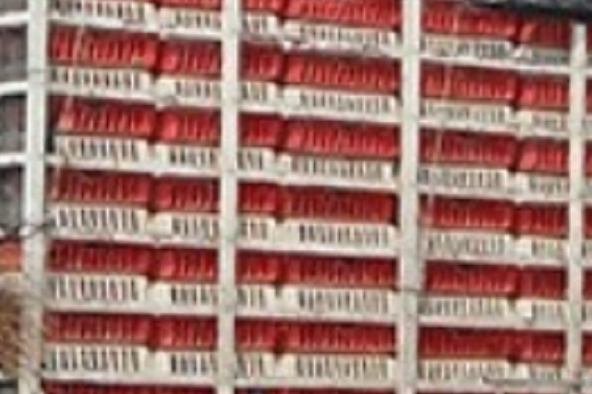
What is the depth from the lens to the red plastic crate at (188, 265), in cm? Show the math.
Edges: (153, 264), (216, 266)
Real size across the line of sight ≈ 30.1 cm
Size in pixels = √((216 - 153)² + (266 - 264)²) = 63 px
Focal length ≈ 3310 px
Distance = focal length · real size / size in pixels = 3310 · 30.1 / 63 = 1581.4 cm
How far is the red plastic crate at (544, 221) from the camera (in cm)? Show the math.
Edges: (514, 218), (567, 222)
Real size across the line of sight ≈ 27.5 cm
Size in pixels = √((567 - 514)² + (222 - 218)²) = 53 px
Distance = focal length · real size / size in pixels = 3310 · 27.5 / 53 = 1717.5 cm
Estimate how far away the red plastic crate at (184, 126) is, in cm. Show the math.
Edges: (157, 124), (219, 128)
Real size across the line of sight ≈ 29.8 cm
Size in pixels = √((219 - 157)² + (128 - 124)²) = 62 px
Distance = focal length · real size / size in pixels = 3310 · 29.8 / 62 = 1590.9 cm
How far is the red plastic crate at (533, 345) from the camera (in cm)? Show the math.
Edges: (512, 350), (563, 353)
Real size across the line of sight ≈ 27.1 cm
Size in pixels = √((563 - 512)² + (353 - 350)²) = 51 px
Distance = focal length · real size / size in pixels = 3310 · 27.1 / 51 = 1758.8 cm
